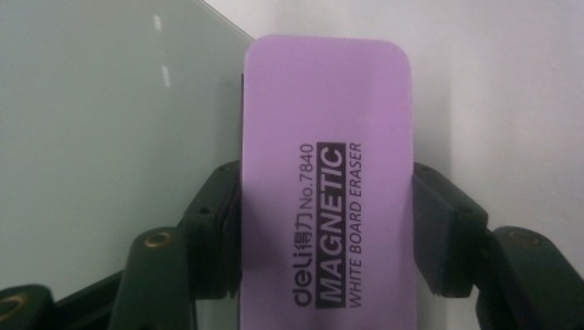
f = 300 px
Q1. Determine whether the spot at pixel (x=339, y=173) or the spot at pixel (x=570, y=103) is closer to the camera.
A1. spot at pixel (x=339, y=173)

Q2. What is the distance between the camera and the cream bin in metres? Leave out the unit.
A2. no cream bin in this image

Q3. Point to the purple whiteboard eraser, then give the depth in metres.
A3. (x=325, y=137), 0.084 meters

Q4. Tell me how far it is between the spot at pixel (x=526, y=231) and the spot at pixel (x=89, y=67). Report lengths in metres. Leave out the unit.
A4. 0.112

